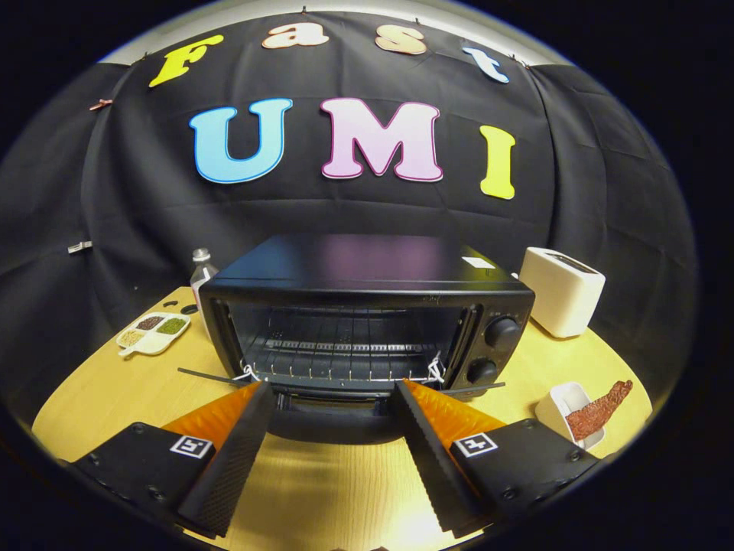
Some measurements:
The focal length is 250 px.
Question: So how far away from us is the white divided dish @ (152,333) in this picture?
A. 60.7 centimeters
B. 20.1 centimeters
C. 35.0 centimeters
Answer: C

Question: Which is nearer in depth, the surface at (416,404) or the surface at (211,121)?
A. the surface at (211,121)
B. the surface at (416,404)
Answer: B

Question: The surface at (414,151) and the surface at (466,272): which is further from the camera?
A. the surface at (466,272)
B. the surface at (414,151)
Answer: B

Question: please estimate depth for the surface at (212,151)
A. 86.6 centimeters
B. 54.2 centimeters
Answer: B

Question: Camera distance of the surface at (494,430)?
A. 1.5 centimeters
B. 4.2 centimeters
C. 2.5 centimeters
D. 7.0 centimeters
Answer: D

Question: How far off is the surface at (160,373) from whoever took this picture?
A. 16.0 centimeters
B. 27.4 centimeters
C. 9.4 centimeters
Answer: B

